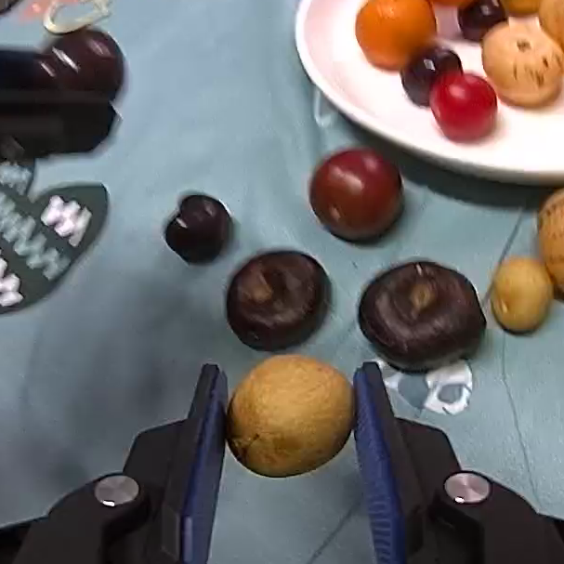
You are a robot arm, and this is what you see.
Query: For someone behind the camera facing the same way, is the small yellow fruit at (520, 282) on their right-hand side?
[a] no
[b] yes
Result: b
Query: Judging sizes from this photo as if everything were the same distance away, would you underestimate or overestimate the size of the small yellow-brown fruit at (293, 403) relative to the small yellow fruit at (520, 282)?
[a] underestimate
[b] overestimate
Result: b
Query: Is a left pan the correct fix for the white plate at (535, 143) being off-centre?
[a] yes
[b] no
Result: b
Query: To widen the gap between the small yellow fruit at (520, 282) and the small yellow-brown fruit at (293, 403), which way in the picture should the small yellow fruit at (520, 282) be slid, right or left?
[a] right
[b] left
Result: a
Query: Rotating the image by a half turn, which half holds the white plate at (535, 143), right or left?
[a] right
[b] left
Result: b
